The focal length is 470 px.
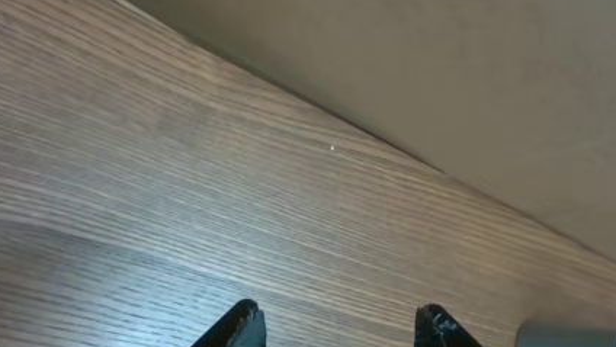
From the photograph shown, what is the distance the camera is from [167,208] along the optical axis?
1.121ft

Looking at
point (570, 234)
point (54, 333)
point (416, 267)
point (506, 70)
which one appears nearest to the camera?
point (54, 333)

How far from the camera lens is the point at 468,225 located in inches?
19.15

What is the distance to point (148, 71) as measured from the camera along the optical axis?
0.36m

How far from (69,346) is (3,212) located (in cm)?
8.9

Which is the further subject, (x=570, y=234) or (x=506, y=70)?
(x=570, y=234)

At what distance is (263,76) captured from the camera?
0.41 meters

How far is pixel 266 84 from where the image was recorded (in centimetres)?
40.6

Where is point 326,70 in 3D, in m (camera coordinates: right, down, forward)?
(0.015, -0.084, 0.382)

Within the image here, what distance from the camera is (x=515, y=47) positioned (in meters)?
0.29

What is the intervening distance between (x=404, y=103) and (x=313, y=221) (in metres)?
0.12

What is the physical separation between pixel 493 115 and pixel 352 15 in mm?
144

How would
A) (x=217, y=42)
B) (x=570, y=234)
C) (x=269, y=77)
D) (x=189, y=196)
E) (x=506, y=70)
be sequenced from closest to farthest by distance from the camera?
(x=506, y=70) < (x=189, y=196) < (x=217, y=42) < (x=269, y=77) < (x=570, y=234)

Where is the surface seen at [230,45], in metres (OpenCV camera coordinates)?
(-0.062, -0.104, 0.384)

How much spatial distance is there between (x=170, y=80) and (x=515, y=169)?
0.32 metres

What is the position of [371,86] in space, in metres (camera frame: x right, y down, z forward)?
(0.052, -0.071, 0.382)

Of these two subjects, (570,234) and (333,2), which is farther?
(570,234)

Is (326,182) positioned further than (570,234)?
No

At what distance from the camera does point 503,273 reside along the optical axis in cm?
49.5

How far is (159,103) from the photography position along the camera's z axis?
0.36 metres

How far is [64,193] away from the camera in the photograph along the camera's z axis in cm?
31.3

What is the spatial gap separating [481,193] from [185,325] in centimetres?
33.7

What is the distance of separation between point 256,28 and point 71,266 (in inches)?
8.16
